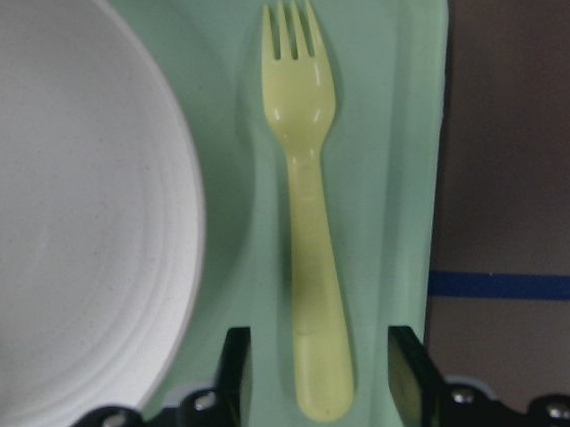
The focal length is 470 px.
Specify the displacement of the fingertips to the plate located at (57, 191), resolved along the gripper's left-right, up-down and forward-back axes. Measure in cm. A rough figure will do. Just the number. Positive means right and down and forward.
-10, -5, 3
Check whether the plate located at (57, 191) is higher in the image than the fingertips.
yes
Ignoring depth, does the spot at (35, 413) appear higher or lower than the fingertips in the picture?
lower
